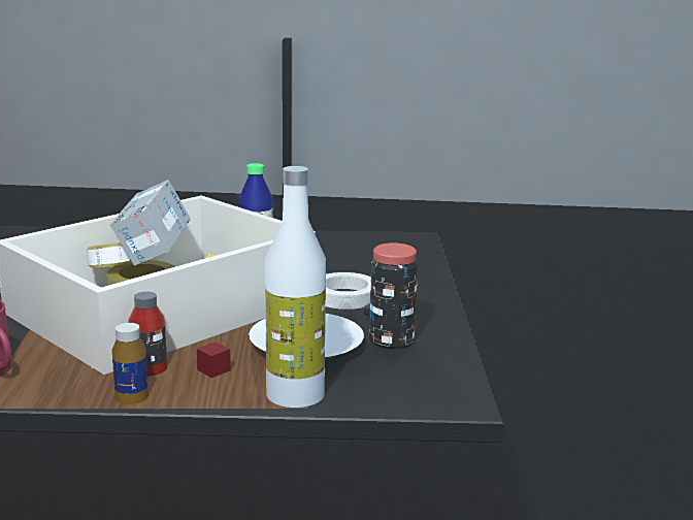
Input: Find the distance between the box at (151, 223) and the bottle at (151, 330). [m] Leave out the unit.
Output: 0.24
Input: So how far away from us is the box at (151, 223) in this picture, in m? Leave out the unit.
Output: 1.39
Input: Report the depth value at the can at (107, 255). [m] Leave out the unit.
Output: 1.42
